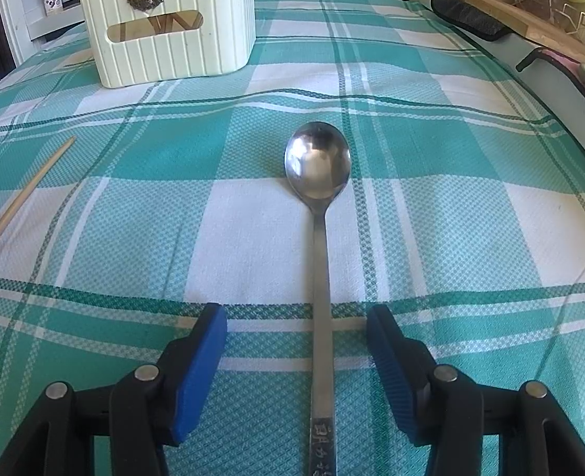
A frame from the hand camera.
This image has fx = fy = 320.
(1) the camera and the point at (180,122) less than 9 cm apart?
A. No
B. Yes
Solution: A. No
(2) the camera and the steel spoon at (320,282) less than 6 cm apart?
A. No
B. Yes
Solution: A. No
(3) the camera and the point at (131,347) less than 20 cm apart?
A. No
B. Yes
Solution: B. Yes
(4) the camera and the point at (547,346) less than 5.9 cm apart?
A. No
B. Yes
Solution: A. No
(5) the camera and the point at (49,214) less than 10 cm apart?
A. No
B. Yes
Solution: A. No
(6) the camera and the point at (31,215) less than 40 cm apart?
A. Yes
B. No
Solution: A. Yes
